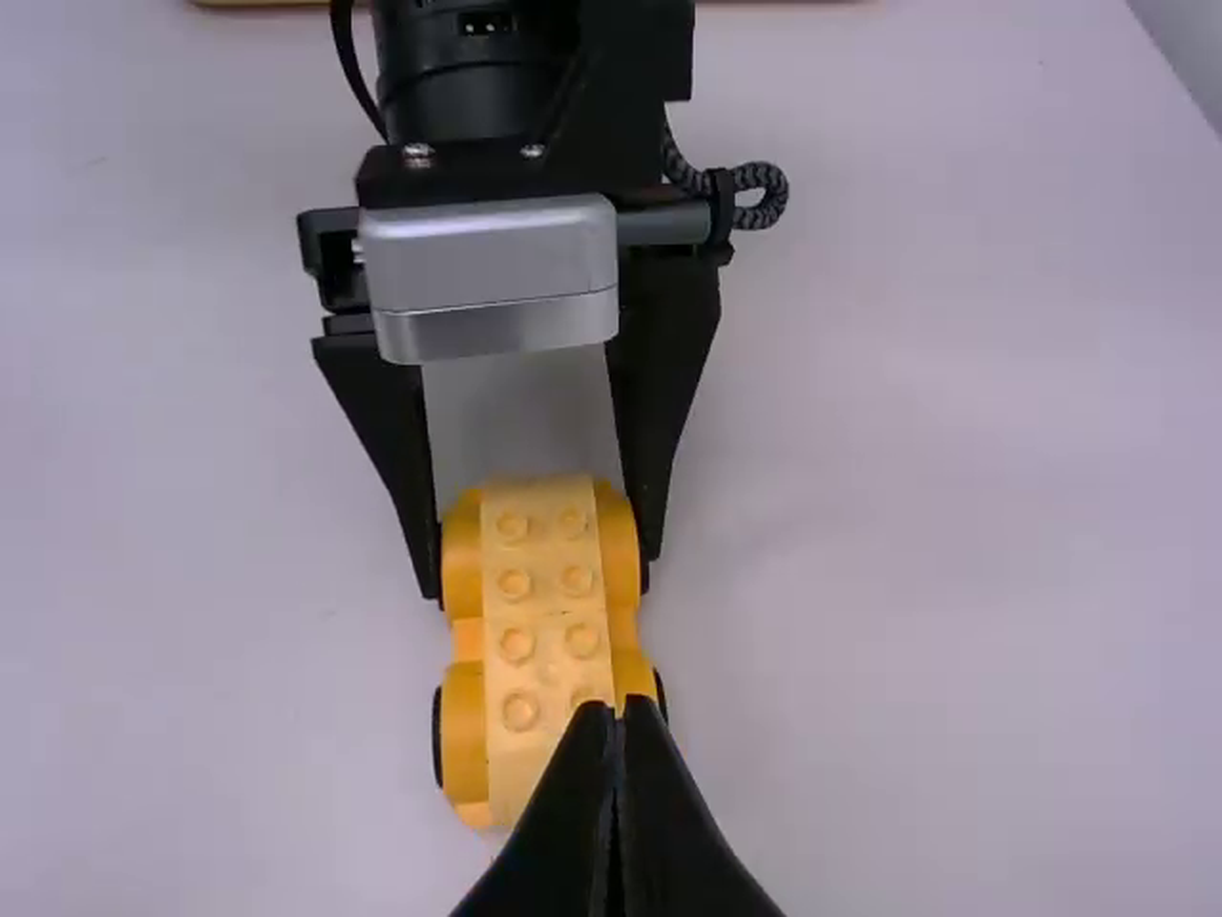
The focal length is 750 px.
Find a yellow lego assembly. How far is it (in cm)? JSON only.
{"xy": [541, 554], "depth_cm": 19.8}
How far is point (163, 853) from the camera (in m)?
0.196
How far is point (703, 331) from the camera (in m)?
0.189
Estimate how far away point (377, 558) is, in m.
0.236
